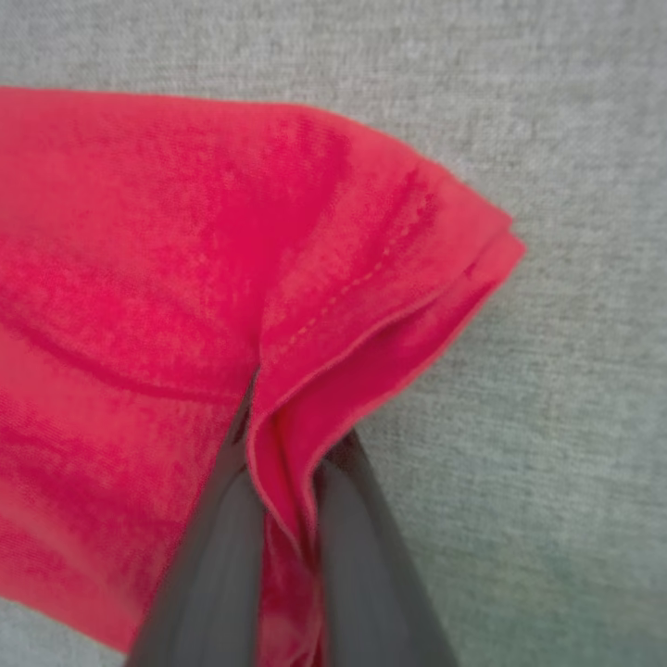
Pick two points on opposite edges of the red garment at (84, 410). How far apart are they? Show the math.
Real span ≈ 13.7 cm
Endpoints: (69, 625), (108, 93)
Apparent span = √((108 - 69)² + (625 - 93)²) = 533 px
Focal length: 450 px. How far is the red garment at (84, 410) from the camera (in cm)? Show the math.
Distance = focal length · real span / apparent span = 450 · 13.7 / 533 = 11.6 cm
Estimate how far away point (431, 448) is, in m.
0.091
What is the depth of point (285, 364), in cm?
8.8
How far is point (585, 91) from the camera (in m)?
0.077
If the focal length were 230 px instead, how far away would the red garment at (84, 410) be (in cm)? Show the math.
Distance = focal length · real span / apparent span = 230 · 13.7 / 533 = 5.9 cm
